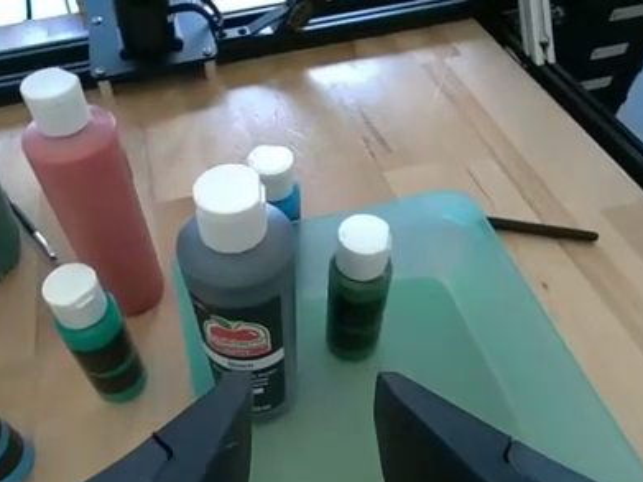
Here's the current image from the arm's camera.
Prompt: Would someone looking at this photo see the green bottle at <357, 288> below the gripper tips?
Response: no

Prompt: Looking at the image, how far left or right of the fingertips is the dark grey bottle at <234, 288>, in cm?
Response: left by 2.2

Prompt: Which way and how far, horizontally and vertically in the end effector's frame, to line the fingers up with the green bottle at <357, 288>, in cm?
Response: right by 3.9, then down by 3.4

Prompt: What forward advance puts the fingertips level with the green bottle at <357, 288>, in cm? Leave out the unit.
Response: 16.9

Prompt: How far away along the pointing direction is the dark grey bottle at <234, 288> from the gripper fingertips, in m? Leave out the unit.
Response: 0.103

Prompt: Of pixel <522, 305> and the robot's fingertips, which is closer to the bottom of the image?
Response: the robot's fingertips

